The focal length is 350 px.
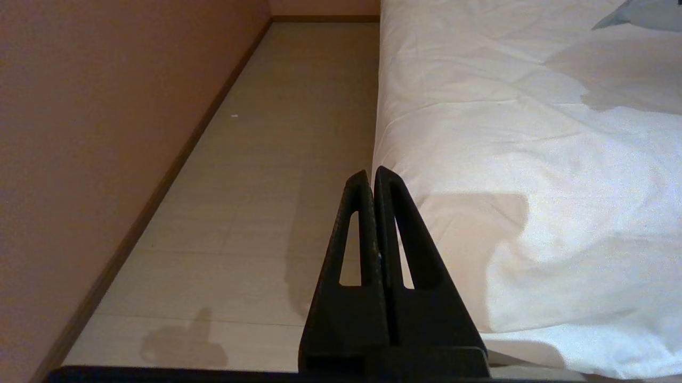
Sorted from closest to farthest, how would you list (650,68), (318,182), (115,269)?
(650,68), (115,269), (318,182)

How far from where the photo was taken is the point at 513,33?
640 mm

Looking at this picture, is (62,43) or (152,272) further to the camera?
(152,272)

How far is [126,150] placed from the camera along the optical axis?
102.0 cm

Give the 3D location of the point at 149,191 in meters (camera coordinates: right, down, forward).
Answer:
(-0.637, -0.012, 1.134)

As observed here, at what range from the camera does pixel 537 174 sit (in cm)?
38.6

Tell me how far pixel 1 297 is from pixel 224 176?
26.80 inches

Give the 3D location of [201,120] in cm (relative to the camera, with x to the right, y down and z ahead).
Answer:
(-59.2, -31.4, 145.1)

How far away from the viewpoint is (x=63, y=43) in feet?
2.624

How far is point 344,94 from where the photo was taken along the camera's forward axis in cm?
161.0

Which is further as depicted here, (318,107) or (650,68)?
(318,107)

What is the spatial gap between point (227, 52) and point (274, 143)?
2.042 feet

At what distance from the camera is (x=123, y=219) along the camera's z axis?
1.024 metres

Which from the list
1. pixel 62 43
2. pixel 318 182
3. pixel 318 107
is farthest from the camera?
pixel 318 107

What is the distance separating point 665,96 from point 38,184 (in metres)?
1.156

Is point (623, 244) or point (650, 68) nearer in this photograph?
point (623, 244)

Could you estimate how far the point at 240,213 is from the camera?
1.136 m

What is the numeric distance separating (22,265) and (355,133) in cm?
107.8

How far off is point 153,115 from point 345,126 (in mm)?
705

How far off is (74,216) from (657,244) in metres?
1.119

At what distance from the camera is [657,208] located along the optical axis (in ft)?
1.194

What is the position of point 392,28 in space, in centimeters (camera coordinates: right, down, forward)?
(10.8, -35.6, 73.9)

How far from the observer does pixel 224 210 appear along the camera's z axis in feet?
3.762
